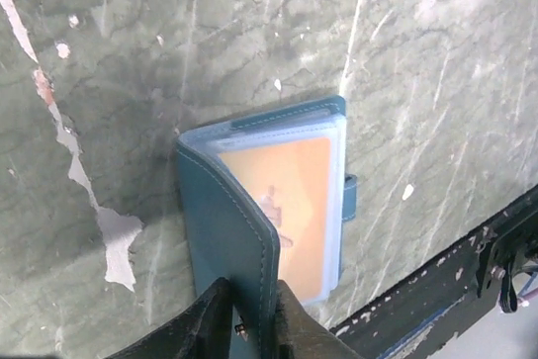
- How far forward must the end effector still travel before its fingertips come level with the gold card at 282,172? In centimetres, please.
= 5.0
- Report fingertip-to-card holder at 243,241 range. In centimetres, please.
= 3.1
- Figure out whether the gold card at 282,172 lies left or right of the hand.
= right
